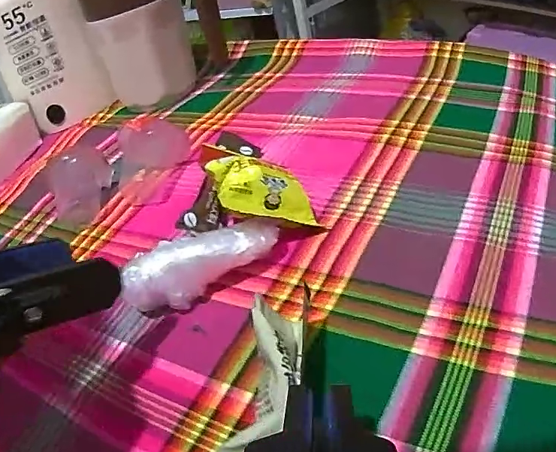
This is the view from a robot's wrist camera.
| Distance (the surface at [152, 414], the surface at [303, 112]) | 22.3 cm |
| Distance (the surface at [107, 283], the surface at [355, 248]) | 10.6 cm |
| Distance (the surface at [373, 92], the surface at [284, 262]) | 17.0 cm |
